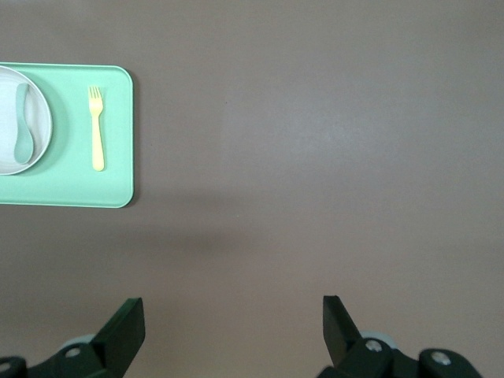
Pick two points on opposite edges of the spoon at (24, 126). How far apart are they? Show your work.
True size ≈ 14.9 cm
Edges: (24, 83), (24, 163)
Size in pixels = 163 − 83 = 80 px
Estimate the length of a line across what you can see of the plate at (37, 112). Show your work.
True size ≈ 17.4 cm
Edges: (25, 76), (25, 169)
Size in pixels = 169 − 76 = 93 px
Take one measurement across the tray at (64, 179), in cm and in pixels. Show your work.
True size ≈ 26.8 cm
Edges: (66, 64), (66, 205)
Size in pixels = 205 − 64 = 141 px
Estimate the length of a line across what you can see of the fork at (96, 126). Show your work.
True size ≈ 15.8 cm
Edges: (94, 86), (99, 170)
Size in pixels = √((99 − 94)² + (170 − 86)²) = 84 px
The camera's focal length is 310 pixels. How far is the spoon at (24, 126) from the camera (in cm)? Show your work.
Distance = focal length × true size ÷ size in pixels = 310 × 14.9 ÷ 80 = 57.7 cm
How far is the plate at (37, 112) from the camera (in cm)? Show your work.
Distance = focal length × true size ÷ size in pixels = 310 × 17.4 ÷ 93 = 58.0 cm
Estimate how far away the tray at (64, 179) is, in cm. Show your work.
Distance = focal length × true size ÷ size in pixels = 310 × 26.8 ÷ 141 = 58.9 cm
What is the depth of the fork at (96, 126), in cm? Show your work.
Distance = focal length × true size ÷ size in pixels = 310 × 15.8 ÷ 84 = 58.3 cm
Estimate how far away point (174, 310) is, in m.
0.61
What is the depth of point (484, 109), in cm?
55.7
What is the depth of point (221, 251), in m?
0.60
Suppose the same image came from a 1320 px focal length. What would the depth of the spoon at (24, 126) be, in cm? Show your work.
Distance = focal length × true size ÷ size in pixels = 1320 × 14.9 ÷ 80 = 245.8 cm
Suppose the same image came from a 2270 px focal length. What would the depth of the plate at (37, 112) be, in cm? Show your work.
Distance = focal length × true size ÷ size in pixels = 2270 × 17.4 ÷ 93 = 424.7 cm
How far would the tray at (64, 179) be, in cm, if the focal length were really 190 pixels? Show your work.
Distance = focal length × true size ÷ size in pixels = 190 × 26.8 ÷ 141 = 36.1 cm
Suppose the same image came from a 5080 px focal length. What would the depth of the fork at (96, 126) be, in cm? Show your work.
Distance = focal length × true size ÷ size in pixels = 5080 × 15.8 ÷ 84 = 955.5 cm
